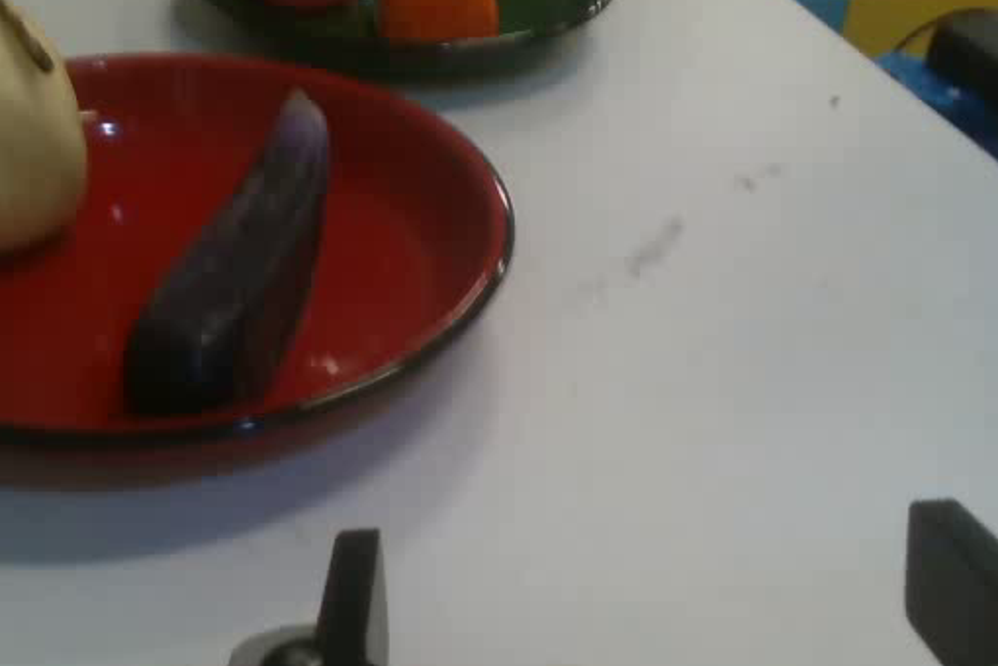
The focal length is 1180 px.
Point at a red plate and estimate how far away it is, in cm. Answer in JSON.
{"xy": [0, 349], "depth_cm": 39.0}
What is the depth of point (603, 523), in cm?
34.4
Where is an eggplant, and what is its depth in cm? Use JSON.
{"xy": [210, 339], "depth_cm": 33.8}
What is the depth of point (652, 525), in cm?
34.5
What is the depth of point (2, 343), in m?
0.393
